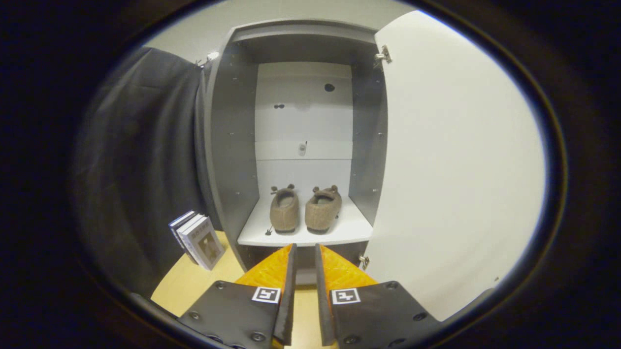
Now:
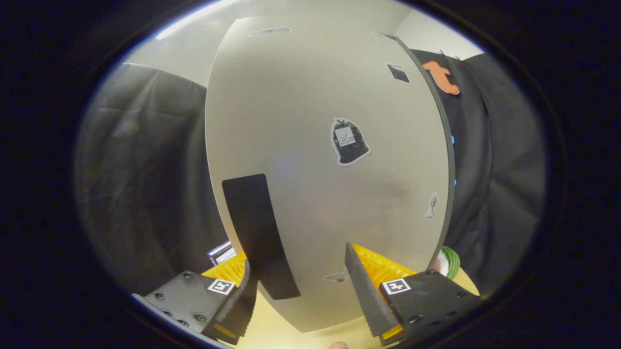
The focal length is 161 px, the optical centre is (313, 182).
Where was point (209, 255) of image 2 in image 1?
[170, 226]
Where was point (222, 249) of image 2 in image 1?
[183, 220]
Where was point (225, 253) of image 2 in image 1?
[187, 223]
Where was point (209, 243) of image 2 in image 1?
[171, 215]
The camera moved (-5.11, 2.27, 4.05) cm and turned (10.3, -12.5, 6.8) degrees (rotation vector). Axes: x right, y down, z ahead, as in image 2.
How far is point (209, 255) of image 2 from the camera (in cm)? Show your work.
In image 1: (170, 226)
Lens distortion: too large to triangulate
Estimated depth ≈ 40.5 cm
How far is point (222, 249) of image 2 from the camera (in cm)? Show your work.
In image 1: (183, 220)
Lens distortion: too large to triangulate
Estimated depth ≈ 45.3 cm
